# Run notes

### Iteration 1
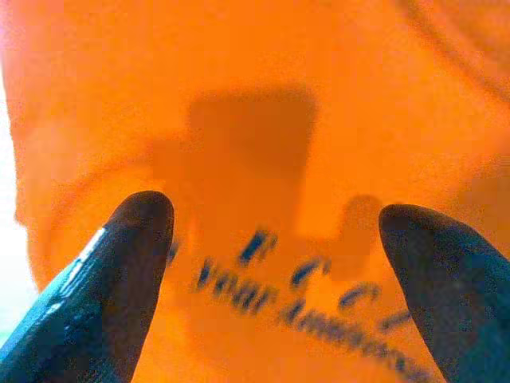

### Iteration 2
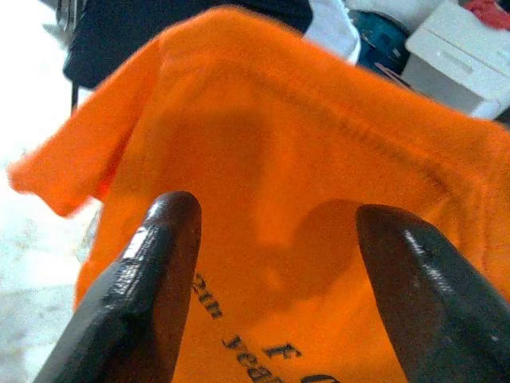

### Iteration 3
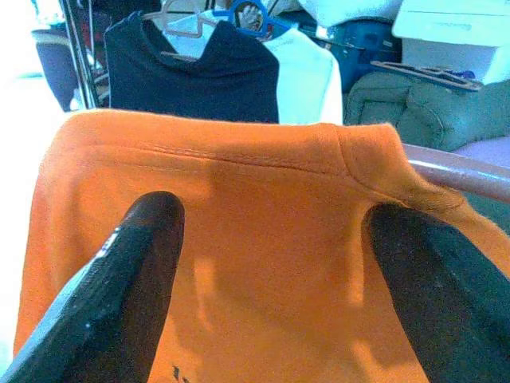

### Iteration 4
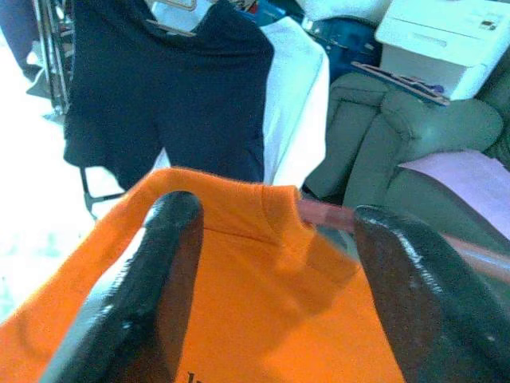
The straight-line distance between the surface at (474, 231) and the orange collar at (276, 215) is 88 cm.
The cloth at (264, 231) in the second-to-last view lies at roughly 11 cm from the camera.
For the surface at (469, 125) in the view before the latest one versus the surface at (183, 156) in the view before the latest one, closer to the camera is the surface at (183, 156) in the view before the latest one.
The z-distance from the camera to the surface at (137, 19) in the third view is 59 cm.
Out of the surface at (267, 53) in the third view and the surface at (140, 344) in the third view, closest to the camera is the surface at (140, 344) in the third view.
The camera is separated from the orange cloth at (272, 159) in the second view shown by 11 cm.
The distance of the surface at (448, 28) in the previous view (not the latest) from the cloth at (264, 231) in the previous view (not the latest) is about 120 cm.
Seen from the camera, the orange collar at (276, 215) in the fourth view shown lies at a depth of 13 cm.
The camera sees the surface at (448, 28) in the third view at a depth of 102 cm.
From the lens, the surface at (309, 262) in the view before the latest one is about 11 cm away.
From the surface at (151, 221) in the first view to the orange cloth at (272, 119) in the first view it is 6 cm.
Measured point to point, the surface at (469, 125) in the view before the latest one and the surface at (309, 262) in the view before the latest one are 99 cm apart.
